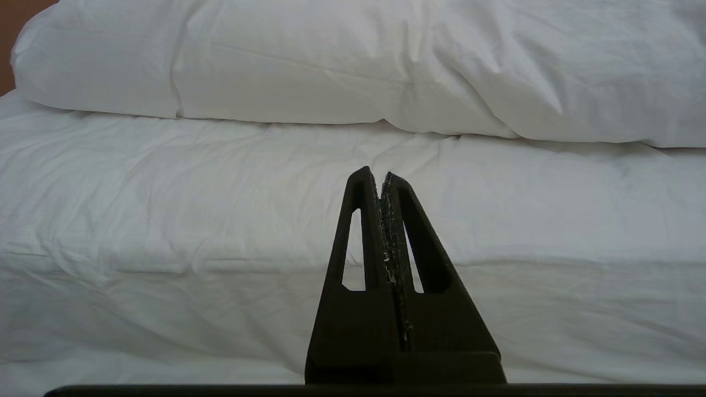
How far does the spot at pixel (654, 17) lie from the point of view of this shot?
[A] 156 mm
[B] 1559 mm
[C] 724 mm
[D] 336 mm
D
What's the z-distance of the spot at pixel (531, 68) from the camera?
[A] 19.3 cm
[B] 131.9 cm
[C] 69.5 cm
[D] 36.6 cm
D
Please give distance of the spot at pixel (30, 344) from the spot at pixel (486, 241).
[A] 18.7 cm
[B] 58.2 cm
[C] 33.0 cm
B
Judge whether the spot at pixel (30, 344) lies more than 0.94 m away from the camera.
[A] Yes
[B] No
B
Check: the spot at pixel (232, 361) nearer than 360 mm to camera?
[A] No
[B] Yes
A
